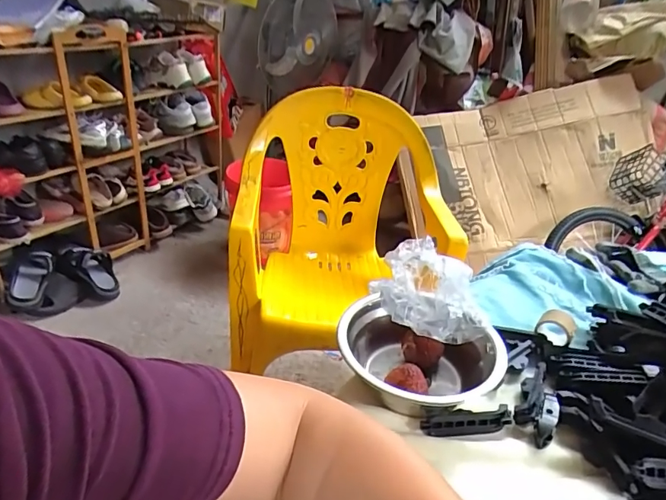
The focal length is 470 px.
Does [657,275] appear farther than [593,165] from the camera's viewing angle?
No

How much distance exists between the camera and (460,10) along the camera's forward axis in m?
2.170

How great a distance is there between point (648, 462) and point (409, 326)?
0.629ft

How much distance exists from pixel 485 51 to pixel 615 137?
0.752 meters

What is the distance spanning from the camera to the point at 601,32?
2.204m

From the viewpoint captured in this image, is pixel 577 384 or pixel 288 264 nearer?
pixel 577 384

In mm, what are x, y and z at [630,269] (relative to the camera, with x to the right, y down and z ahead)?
(367, 24, 580)

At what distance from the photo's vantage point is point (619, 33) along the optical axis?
2.248 metres

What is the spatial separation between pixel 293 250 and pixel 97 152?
0.886 m

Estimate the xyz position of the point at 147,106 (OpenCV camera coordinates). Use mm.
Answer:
(-894, -691, 2258)

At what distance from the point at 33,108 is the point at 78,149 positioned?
0.211 metres

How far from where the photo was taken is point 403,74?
237.4cm

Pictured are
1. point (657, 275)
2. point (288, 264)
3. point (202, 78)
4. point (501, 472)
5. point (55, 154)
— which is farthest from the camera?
point (202, 78)

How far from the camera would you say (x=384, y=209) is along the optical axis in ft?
7.760

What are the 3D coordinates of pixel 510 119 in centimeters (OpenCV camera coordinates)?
(84.0, -61.9, 222.4)

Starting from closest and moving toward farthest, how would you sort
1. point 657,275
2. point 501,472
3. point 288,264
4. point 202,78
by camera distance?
point 501,472
point 657,275
point 288,264
point 202,78

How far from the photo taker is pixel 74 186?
193.0cm

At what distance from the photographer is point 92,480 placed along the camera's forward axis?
20.4 centimetres

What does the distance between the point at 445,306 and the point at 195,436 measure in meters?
0.251

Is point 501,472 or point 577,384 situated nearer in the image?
point 501,472

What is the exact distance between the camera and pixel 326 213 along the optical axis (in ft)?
4.838

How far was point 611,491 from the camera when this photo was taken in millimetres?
333

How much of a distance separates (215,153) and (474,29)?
1.472m
